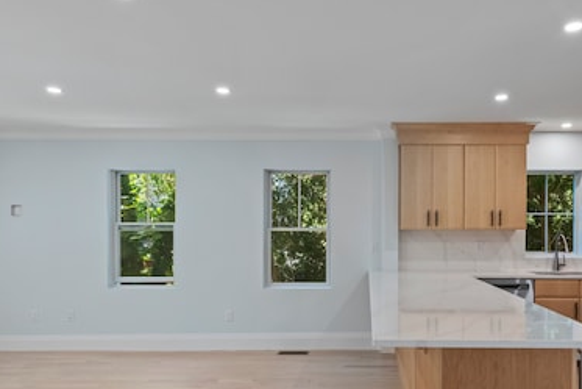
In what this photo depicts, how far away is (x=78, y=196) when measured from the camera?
5.96 m

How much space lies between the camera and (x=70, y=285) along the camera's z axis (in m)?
5.88

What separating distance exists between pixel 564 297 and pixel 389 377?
1.80 metres

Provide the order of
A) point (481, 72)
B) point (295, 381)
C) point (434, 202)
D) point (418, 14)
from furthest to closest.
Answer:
point (434, 202) → point (295, 381) → point (481, 72) → point (418, 14)

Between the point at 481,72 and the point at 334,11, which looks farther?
the point at 481,72

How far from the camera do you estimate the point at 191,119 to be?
17.3 ft

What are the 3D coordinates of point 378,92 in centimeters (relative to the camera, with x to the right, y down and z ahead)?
(68, -77, 404)

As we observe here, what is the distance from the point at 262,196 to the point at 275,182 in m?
0.27

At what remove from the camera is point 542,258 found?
17.1 feet

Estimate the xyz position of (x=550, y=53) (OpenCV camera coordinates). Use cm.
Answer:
(156, -85, 304)

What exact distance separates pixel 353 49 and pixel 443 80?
2.92 feet

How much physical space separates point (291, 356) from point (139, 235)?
2178 millimetres

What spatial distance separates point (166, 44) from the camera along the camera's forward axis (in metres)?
3.21

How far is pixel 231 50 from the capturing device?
3.26 m

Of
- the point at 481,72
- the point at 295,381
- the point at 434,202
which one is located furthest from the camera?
the point at 434,202

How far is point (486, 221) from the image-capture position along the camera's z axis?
4.95m

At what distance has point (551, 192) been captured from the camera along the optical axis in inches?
210

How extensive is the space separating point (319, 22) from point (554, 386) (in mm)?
2065

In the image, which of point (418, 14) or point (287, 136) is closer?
point (418, 14)

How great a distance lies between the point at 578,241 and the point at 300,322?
3094mm

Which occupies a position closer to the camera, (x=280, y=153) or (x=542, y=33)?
(x=542, y=33)

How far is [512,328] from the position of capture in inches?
76.6

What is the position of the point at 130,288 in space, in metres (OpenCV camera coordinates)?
(-1.70, 1.02, 5.82)
